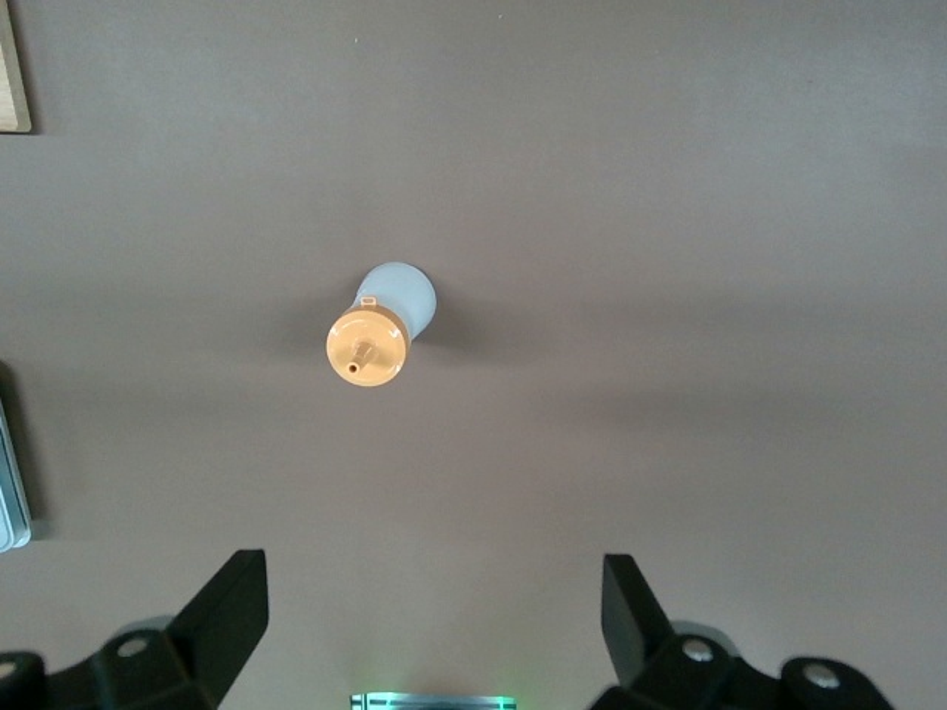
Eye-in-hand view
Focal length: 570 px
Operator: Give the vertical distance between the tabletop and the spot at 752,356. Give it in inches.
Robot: Measured up from the tabletop, the spot at 752,356 is at 0.0 inches.
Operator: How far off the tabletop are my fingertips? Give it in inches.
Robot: The fingertips are 15.1 inches off the tabletop.
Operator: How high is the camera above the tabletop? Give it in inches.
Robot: The lens's height over the tabletop is 20.5 inches.
